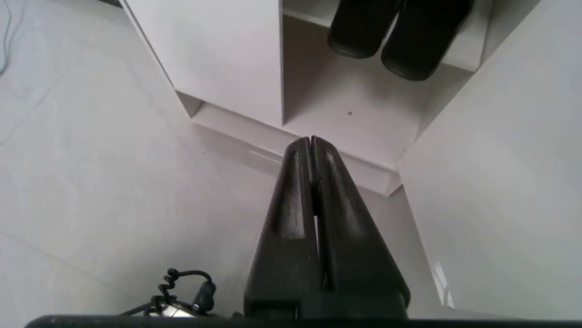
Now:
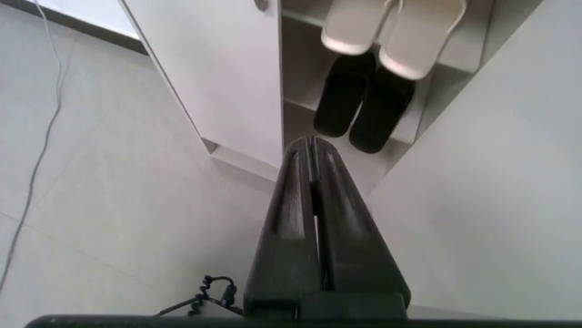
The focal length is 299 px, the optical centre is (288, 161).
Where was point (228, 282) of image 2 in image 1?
[204, 279]
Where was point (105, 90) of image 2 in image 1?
[66, 47]
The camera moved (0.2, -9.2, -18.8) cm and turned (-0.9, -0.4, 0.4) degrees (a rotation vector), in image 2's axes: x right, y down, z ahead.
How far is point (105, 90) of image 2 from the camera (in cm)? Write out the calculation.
Match in image 1: (66, 47)
Lens distortion: small
With the camera's turn undone = (66, 47) rotated by (0.9, 0.4, -0.4) degrees = (67, 44)
Disparity in y = 44 - 90 = -46 px
Pixels from centre = 44 - 161 = -117 px
Depth = (focal length * move down - pixels from centre * move ahead) / disparity = (299 * (-9.2) - (-117) * (-18.8)) / (-46) = (-2750.8 - 2199.6) / (-46) = -4950.4 / (-46) = 107.6 cm
